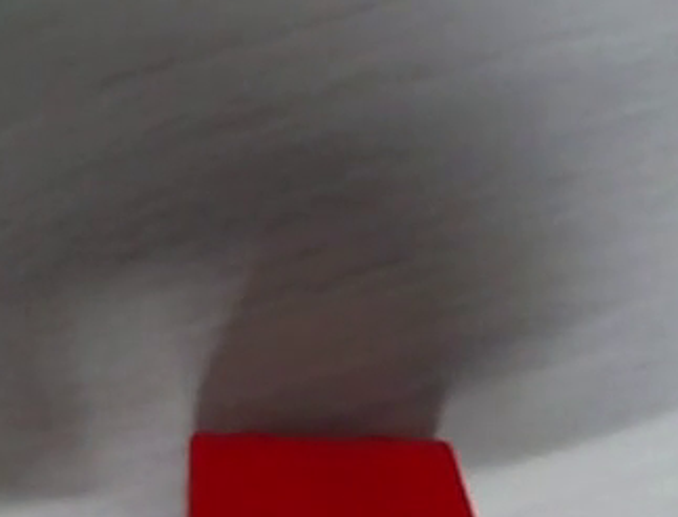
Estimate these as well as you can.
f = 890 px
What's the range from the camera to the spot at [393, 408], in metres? 0.105 metres
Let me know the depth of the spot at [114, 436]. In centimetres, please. 10.1 centimetres
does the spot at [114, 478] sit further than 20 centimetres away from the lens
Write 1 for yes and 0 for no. 0
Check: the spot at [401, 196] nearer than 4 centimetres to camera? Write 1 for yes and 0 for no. 0
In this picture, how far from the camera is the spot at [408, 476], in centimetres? 9.8 centimetres
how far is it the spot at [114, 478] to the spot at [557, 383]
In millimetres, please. 56 millimetres
